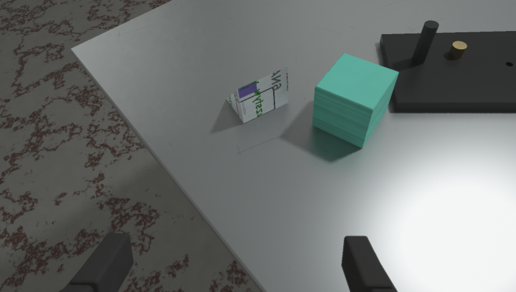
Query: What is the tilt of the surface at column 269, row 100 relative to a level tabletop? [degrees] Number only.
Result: 90
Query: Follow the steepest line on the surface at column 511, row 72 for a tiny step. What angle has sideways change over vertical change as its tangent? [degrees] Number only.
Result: 90
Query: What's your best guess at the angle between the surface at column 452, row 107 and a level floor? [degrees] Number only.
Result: 90
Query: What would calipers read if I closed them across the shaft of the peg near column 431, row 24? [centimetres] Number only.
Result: 1.5
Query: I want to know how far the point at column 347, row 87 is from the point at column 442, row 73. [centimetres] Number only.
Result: 14.6
